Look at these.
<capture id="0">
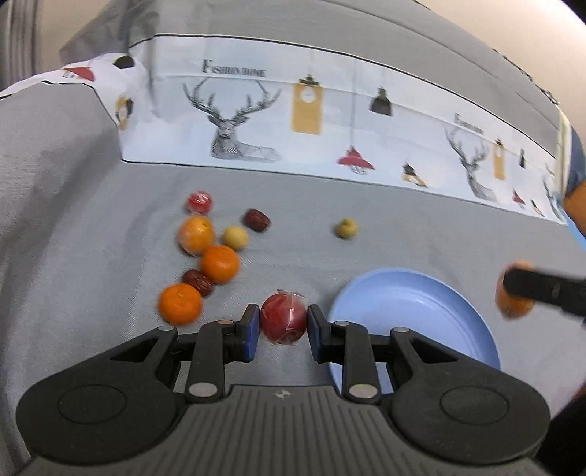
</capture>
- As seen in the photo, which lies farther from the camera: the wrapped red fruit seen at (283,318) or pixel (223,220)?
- Pixel (223,220).
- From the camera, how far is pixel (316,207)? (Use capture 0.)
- 38.8 centimeters.
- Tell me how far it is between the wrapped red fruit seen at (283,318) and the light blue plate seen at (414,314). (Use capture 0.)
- 19.5 centimeters.
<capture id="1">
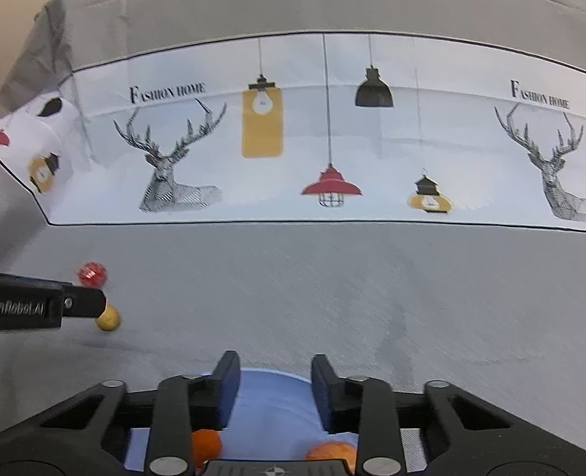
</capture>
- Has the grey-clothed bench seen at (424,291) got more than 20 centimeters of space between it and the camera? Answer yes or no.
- Yes.
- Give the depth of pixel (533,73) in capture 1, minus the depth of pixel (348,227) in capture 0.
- 11.7 centimeters.
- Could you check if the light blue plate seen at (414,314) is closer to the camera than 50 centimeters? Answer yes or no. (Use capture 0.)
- Yes.
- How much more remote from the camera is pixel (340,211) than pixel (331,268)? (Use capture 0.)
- 8.6 centimeters.
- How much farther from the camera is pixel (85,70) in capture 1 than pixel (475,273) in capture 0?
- 15.6 centimeters.
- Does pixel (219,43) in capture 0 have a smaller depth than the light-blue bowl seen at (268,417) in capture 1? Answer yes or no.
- No.
